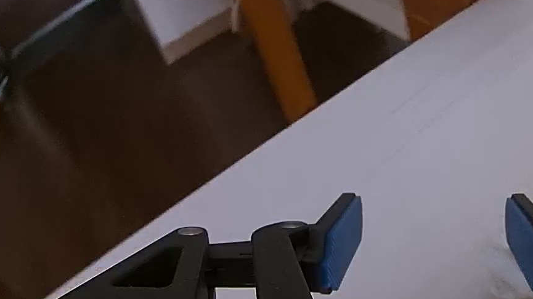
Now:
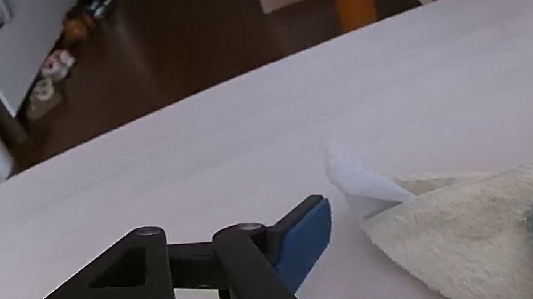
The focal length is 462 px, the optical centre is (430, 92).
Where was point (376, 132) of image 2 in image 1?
[460, 154]
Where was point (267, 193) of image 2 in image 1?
[391, 232]
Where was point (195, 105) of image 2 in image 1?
[250, 172]
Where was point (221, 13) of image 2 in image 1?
[123, 72]
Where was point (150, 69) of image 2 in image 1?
[66, 144]
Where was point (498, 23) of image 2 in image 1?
[506, 40]
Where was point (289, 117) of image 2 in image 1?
[366, 160]
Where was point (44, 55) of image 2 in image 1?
out of view
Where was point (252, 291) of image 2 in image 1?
on the gripper
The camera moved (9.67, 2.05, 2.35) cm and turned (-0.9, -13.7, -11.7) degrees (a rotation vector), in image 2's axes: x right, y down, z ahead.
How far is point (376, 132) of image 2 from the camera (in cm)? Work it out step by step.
In image 1: (460, 154)
Lens distortion: small
Without the rotation = (460, 154) rotated by (0.9, 13.7, 11.7) degrees = (561, 166)
Shift in x = 561 − 376 = 185 px
Pixels from centre = 561 − 430 = 131 px
Depth = (focal length × move right − pixels from centre × move ahead) / shift = (462 × 9.67 − 131 × 2.35) / 185 = (4467.54 − 307.85) / 185 = 4159.69 / 185 = 22.5 cm
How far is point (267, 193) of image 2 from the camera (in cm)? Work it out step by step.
In image 1: (391, 232)
Lens distortion: too large to triangulate
Depth by eye ≈ 20.2 cm
